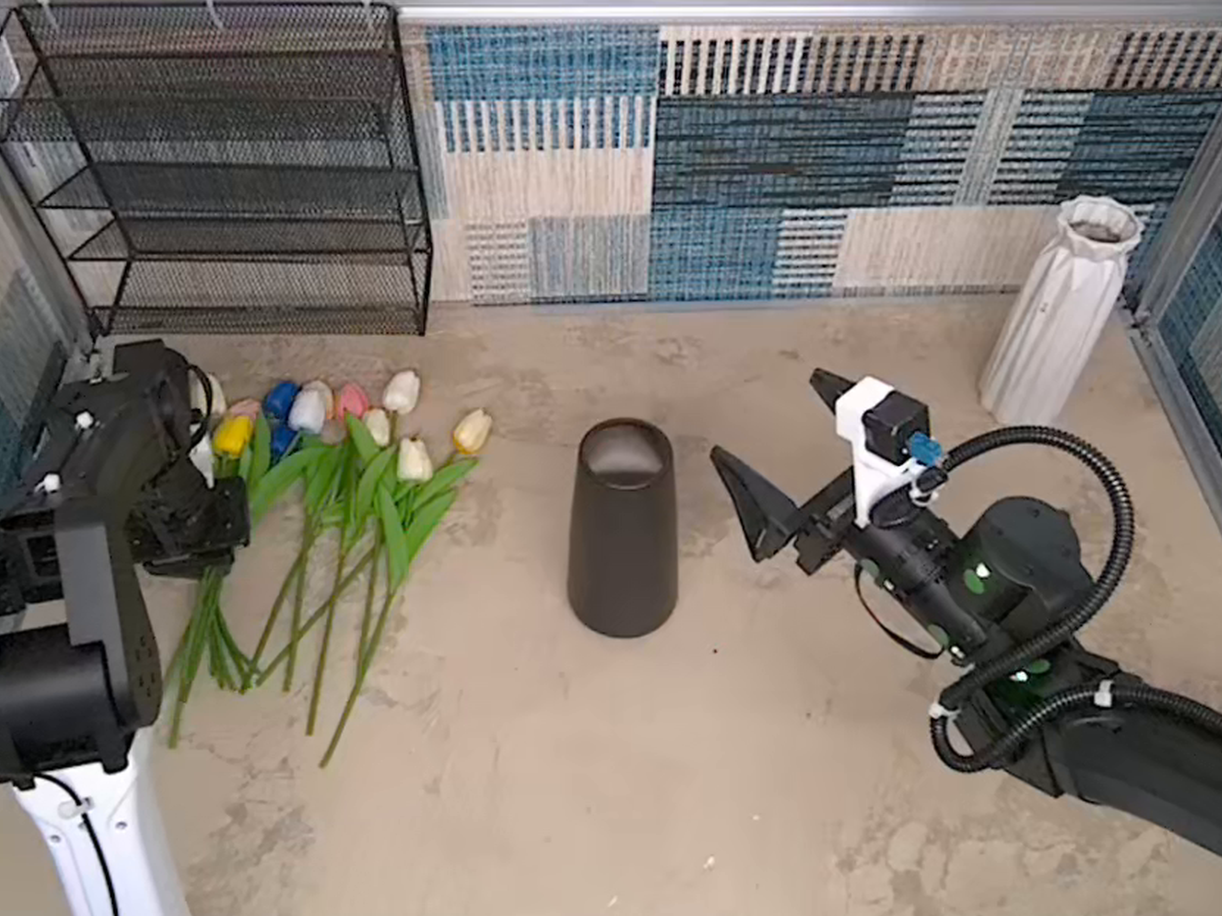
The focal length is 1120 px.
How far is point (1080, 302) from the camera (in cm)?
99.3
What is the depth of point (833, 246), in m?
1.24
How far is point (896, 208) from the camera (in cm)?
120.4
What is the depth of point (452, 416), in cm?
112.2
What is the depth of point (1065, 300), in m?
1.00
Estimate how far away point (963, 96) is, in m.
1.10
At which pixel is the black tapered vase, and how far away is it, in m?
(622, 581), 0.974 m
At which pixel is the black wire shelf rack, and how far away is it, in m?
(191, 168), 1.126 m
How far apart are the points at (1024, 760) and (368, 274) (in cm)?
84.4
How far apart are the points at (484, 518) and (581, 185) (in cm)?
36.8
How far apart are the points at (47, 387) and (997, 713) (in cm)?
100.4
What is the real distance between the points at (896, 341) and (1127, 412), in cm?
24.3
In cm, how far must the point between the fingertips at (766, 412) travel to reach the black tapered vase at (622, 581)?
26.5
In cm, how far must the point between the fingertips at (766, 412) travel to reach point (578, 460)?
15.6
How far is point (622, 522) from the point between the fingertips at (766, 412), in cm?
18.2
